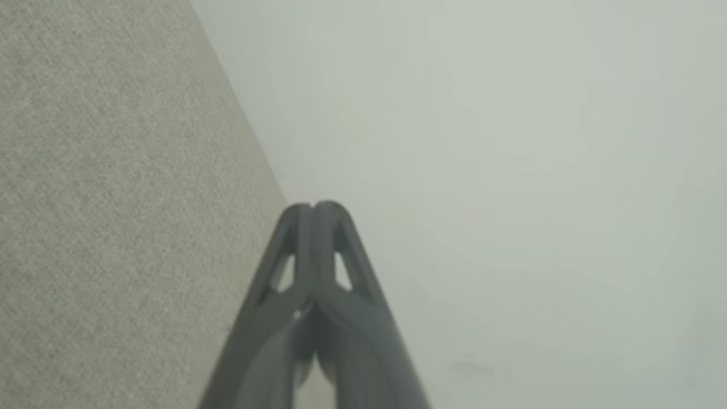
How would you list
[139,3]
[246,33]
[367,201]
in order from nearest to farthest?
[139,3] → [246,33] → [367,201]

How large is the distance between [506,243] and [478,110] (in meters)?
0.21

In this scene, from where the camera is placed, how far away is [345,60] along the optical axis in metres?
0.61

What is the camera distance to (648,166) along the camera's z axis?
687 millimetres

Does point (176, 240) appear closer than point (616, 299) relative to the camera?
Yes

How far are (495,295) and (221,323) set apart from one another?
0.59 metres

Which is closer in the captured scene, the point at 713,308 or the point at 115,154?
the point at 115,154

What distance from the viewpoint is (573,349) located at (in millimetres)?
889

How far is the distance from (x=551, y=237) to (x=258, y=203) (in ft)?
1.60

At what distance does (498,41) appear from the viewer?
1.951 ft

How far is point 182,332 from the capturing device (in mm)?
266

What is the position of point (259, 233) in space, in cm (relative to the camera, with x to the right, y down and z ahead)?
(-7.3, 1.9, 38.3)

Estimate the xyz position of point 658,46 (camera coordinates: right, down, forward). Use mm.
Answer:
(318, -172, 596)

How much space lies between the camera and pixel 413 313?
84.4 centimetres

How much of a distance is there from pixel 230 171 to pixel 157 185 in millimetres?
92

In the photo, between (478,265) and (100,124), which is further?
(478,265)

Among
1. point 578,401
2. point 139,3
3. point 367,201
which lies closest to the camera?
point 139,3

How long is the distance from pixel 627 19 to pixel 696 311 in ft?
1.48

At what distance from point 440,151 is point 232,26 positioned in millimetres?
286

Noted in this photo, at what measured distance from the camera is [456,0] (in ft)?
1.86

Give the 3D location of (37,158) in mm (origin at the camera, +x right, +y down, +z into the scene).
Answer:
(-123, -17, 199)

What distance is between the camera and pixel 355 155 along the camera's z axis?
0.68 meters

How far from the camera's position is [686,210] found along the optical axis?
2.377ft
